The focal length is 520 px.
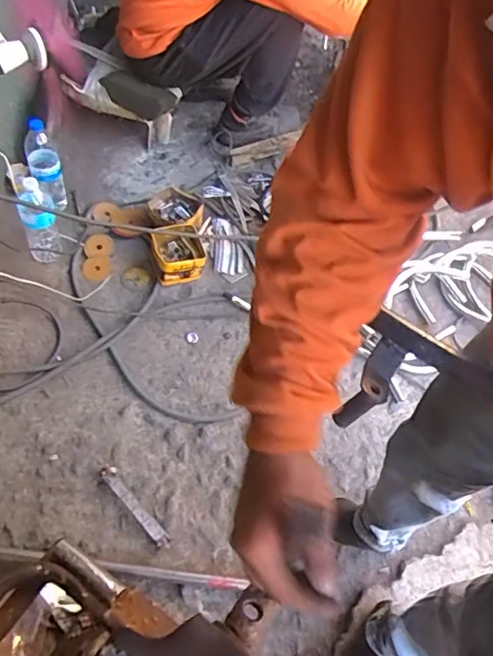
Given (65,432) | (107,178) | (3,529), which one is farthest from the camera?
(107,178)

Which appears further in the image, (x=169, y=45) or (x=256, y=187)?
(x=256, y=187)

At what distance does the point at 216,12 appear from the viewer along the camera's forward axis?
3.954 ft

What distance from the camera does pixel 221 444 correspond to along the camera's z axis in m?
1.136

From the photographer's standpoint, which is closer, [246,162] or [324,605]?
[324,605]

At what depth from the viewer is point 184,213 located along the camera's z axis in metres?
1.360

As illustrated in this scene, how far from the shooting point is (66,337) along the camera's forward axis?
1194 millimetres

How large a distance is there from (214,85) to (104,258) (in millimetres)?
664

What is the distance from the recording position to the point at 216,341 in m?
1.255

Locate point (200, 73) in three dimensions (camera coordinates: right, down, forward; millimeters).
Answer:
(-116, -649, 1299)

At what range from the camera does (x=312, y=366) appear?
1.255 feet

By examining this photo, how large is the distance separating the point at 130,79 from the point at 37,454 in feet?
3.145

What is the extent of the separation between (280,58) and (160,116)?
36.4 centimetres

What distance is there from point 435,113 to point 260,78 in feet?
3.868

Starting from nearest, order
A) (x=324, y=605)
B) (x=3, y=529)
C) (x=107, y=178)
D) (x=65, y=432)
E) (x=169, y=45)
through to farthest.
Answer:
(x=324, y=605), (x=3, y=529), (x=65, y=432), (x=169, y=45), (x=107, y=178)

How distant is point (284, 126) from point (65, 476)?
1159mm

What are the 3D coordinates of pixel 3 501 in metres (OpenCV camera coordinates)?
(-0.469, 0.334, 1.017)

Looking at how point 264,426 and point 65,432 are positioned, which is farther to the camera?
point 65,432

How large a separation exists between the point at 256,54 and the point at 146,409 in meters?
0.882

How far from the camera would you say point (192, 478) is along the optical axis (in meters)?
1.105

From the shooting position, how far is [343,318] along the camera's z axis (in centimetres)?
38.0

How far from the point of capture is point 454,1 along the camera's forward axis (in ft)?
0.664

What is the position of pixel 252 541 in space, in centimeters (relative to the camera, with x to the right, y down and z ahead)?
(0.4, 14.4, 36.3)
